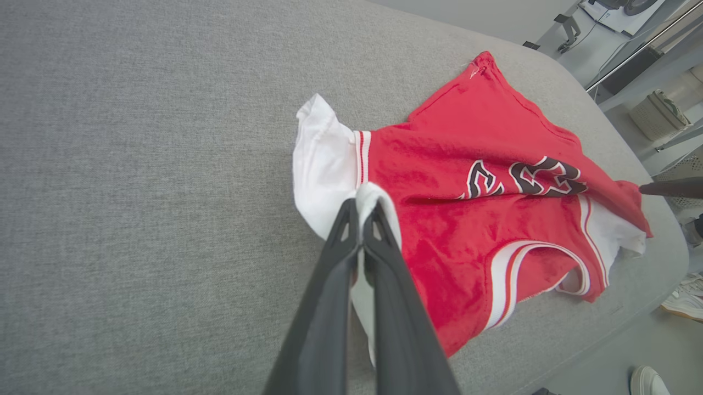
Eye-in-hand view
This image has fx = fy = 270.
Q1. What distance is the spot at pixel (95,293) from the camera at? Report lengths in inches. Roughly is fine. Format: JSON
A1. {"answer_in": 5}

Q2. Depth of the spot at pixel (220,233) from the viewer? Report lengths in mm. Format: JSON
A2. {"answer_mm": 160}

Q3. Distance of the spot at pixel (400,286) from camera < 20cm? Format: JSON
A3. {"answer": true}

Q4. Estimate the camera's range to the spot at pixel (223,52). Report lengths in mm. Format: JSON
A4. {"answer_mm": 221}

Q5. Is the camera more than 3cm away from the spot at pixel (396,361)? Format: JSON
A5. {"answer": true}

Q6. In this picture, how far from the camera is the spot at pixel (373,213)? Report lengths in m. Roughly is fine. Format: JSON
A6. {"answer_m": 0.09}

